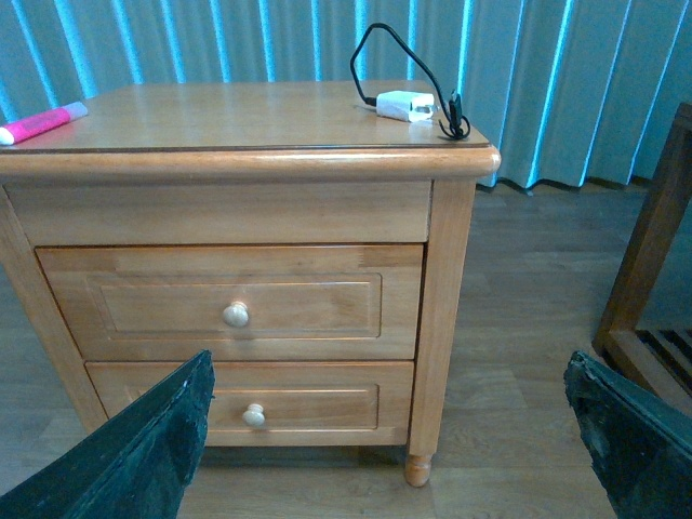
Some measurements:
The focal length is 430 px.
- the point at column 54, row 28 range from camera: 126.5 cm
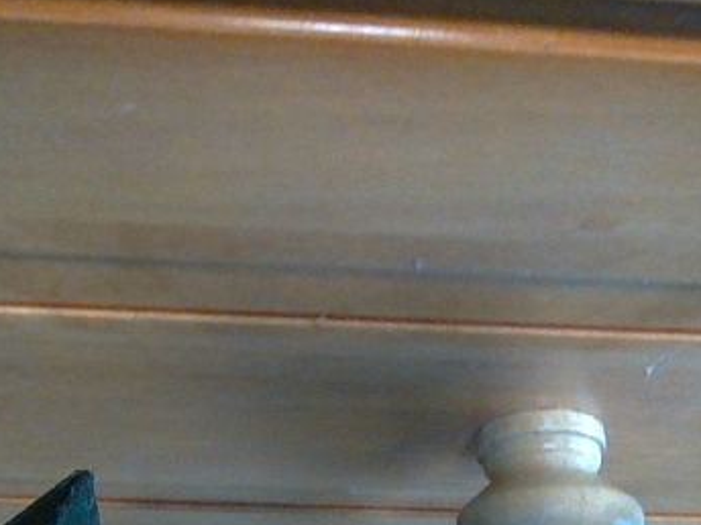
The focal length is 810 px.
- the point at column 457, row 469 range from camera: 12.0 cm
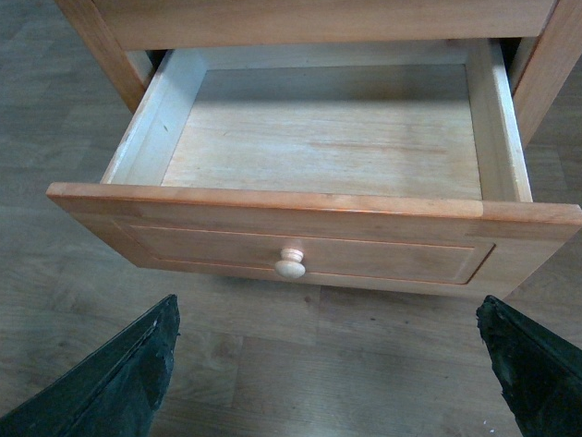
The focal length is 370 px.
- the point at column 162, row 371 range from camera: 8.9 cm
